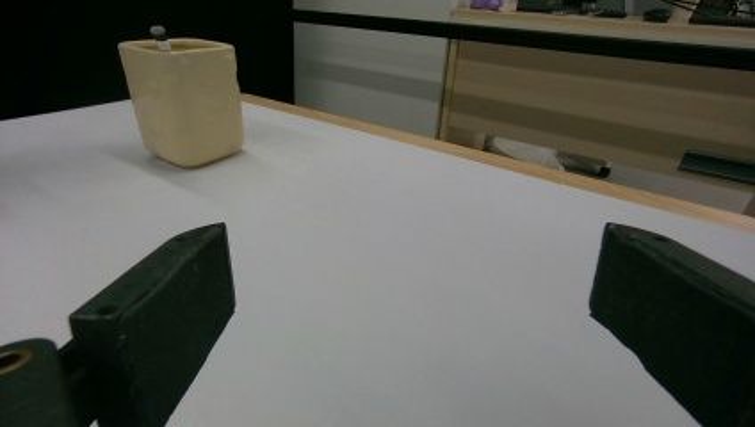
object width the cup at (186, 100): 4 inches
